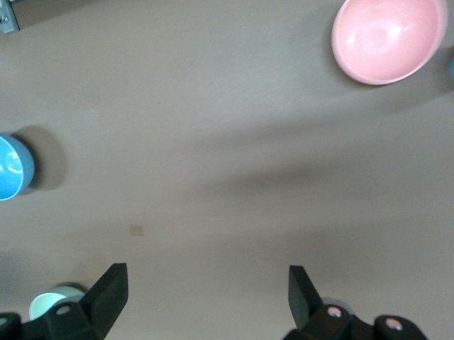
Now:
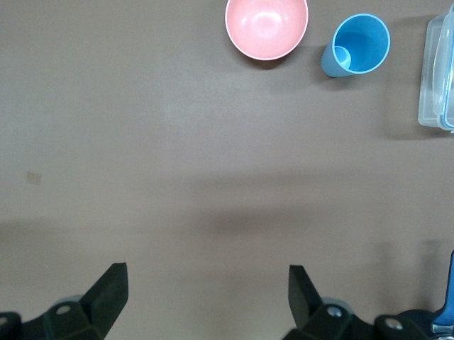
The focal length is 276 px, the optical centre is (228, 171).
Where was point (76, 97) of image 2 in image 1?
[168, 145]
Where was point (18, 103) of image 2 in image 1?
[113, 159]
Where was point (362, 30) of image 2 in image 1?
out of view
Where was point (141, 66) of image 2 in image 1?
[234, 103]
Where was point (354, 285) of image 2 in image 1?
out of view
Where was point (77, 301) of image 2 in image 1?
on the gripper
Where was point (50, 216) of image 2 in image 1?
[158, 263]
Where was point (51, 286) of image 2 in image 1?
[167, 326]
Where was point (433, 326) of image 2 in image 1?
out of view
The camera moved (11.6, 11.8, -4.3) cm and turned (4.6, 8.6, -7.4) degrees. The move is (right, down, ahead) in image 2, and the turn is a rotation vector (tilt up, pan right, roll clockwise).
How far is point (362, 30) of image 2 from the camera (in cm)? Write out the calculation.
In image 1: out of view, so can't triangulate
Depth by eye ≈ 42.4 cm
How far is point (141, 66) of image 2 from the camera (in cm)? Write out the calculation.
In image 1: (234, 103)
Lens distortion: small
With the camera's turn undone = (234, 103) rotated by (-4.6, -8.6, 7.4) degrees = (200, 124)
Parallax in x = 200 - 141 = 59 px
Pixels from centre = 200 - 228 = -28 px
Depth = (focal length * move right - pixels from centre * move ahead) / parallax = (276 * 11.6 - (-28) * (-4.3)) / 59 = (3201.6 - 120.4) / 59 = 3081.2 / 59 = 52.2 cm
